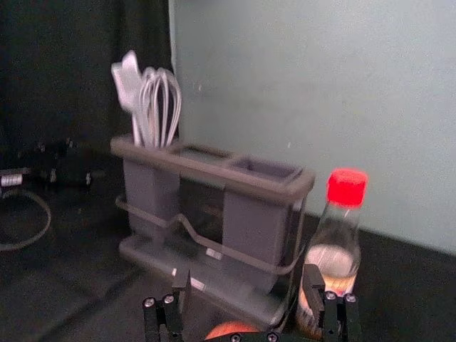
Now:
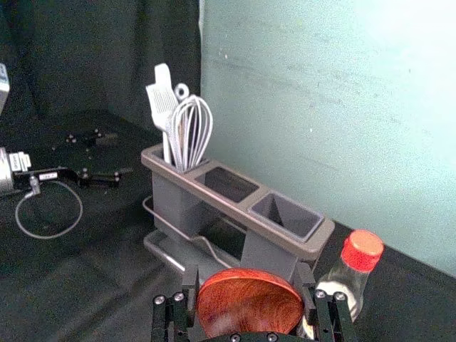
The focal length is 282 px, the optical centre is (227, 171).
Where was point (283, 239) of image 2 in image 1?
[262, 184]
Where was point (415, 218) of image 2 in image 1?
[407, 218]
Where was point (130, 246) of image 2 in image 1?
[104, 255]
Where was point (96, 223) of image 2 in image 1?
[67, 237]
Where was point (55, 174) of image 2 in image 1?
[19, 179]
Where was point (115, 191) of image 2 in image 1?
[87, 209]
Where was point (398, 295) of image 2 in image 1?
[403, 275]
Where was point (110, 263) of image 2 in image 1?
[81, 272]
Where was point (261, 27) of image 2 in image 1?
[230, 55]
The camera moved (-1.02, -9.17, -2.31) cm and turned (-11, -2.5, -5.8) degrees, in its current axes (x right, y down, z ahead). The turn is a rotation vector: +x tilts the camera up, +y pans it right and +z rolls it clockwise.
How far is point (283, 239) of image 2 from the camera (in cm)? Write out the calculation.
Same point in image 1: (262, 184)
Lens distortion: small
Without the rotation = (262, 184) rotated by (11, 2.5, 5.8) degrees = (276, 134)
Shift in y = 134 − 239 = -105 px
Pixels from centre = 134 − 171 = -37 px
Depth = (focal length × move down − pixels from centre × move ahead) ÷ shift = (282 × (-9.17) − (-37) × (-2.31)) ÷ (-105) = (-2585.94 − 85.47) ÷ (-105) = -2671.41 ÷ (-105) = 25.4 cm
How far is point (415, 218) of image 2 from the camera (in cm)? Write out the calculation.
Same point in image 1: (407, 218)
Lens distortion: small
Without the rotation = (407, 218) rotated by (11, 2.5, 5.8) degrees = (418, 183)
Shift in y = 183 − 218 = -35 px
Pixels from centre = 183 − 171 = 12 px
Depth = (focal length × move down − pixels from centre × move ahead) ÷ shift = (282 × (-9.17) − 12 × (-2.31)) ÷ (-35) = (-2585.94 − (-27.72)) ÷ (-35) = -2558.22 ÷ (-35) = 73.1 cm
